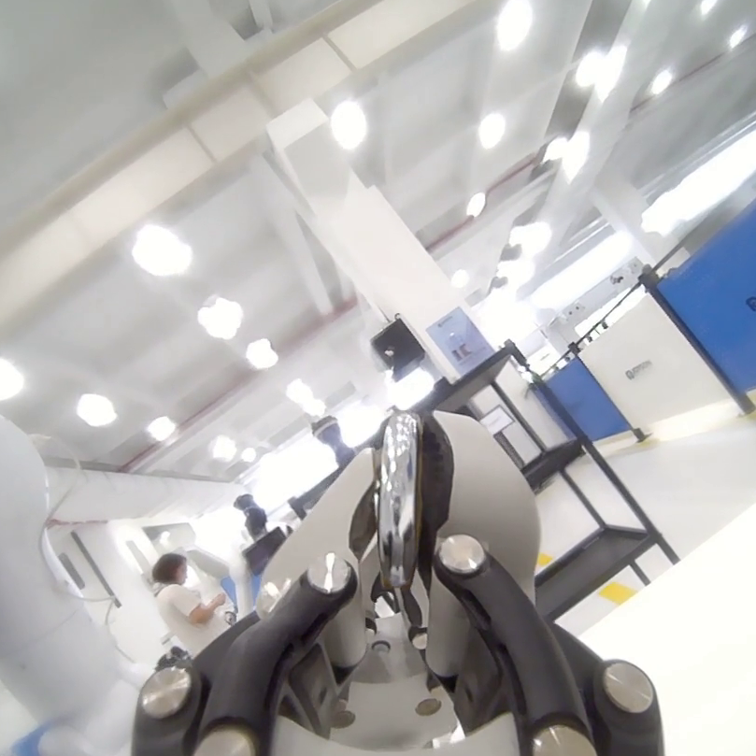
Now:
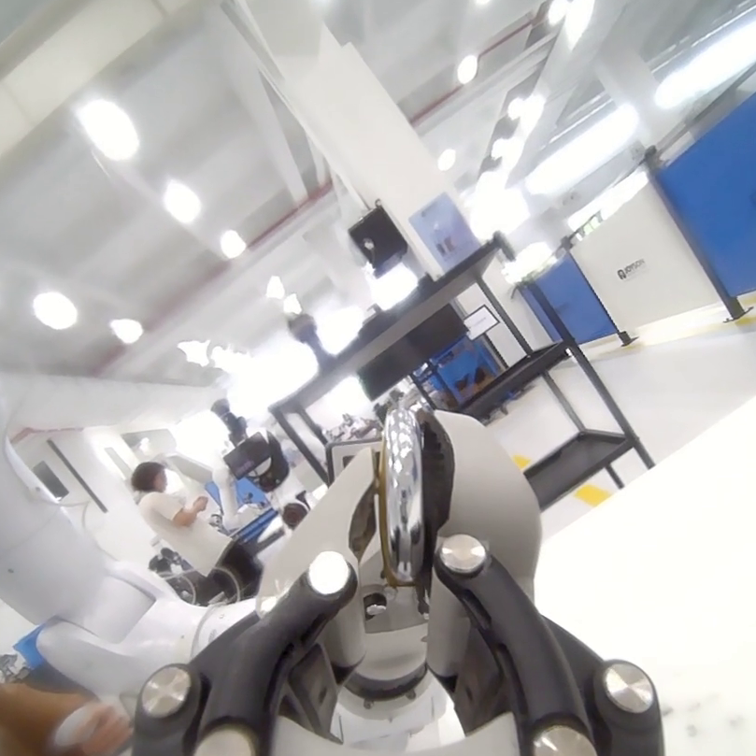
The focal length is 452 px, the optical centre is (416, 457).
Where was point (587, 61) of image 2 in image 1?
[584, 191]
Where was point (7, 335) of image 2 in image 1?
[49, 433]
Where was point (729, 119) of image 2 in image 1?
[718, 234]
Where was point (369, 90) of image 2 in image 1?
[390, 222]
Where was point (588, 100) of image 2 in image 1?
[586, 225]
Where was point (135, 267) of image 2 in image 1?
[172, 372]
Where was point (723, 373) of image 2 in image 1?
[741, 466]
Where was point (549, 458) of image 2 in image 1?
[571, 554]
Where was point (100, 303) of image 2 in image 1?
[138, 404]
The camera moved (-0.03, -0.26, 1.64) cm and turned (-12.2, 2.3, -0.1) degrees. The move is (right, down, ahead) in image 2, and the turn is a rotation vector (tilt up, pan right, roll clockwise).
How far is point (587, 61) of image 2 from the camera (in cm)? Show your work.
Same point in image 1: (584, 191)
Lens distortion: too large to triangulate
Estimated depth: about 444.7 cm
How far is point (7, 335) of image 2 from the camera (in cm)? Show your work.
Same point in image 1: (49, 433)
Lens distortion: too large to triangulate
Estimated depth: about 405.4 cm
